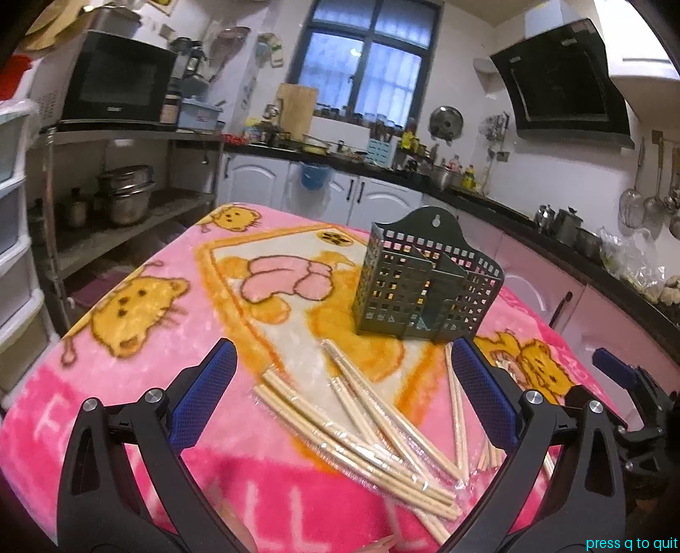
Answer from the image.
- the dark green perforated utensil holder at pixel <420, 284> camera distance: 28.7 cm
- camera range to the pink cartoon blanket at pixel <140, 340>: 19.8 cm
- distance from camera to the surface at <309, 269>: 43.8 cm
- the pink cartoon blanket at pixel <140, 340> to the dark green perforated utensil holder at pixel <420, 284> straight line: 30.7 cm
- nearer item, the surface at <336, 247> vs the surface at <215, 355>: The surface at <215, 355>
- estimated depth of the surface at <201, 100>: 108.8 cm
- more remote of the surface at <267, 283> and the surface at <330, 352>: The surface at <267, 283>
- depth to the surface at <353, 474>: 14.5 cm
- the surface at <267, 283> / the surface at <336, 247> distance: 23.5 cm
